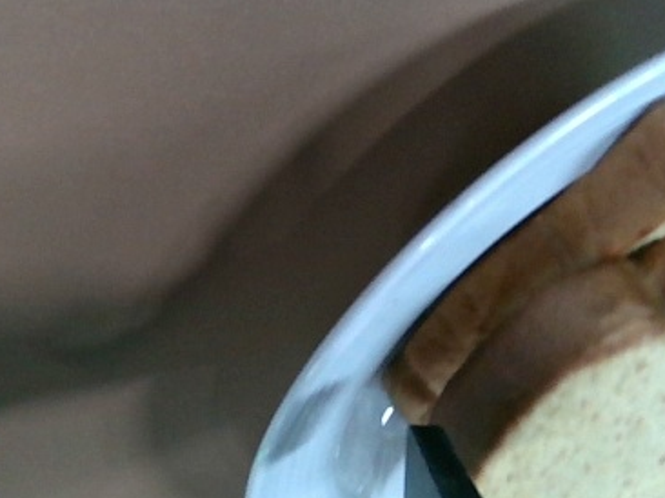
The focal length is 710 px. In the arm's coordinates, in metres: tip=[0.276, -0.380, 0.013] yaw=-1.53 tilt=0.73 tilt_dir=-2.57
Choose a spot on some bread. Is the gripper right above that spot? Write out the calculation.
Bread: at (638, 389)
Spot straight below the gripper: (163, 382)
Offset right in the image ≈ 0.086 m
Offset up in the image ≈ 0.026 m
Image right, in the arm's axes = (cos(yaw), sin(yaw)) = (cos(-1.53), sin(-1.53)) = (0.041, -0.999)
Image up, in the arm's axes = (-sin(yaw), cos(yaw)) = (0.999, 0.041)
Move = offset right * image right + offset up * image up = 0.086 * (0.041, -0.999) + 0.026 * (0.999, 0.041) = (0.029, -0.085) m
New position = tip + move = (0.276, -0.380) + (0.029, -0.085) = (0.305, -0.465) m
Length of the move = sqrt(0.029^2 + (-0.085)^2) = 0.090 m
Lined up (within 0.02 m)? 0.090 >= 0.02, so no
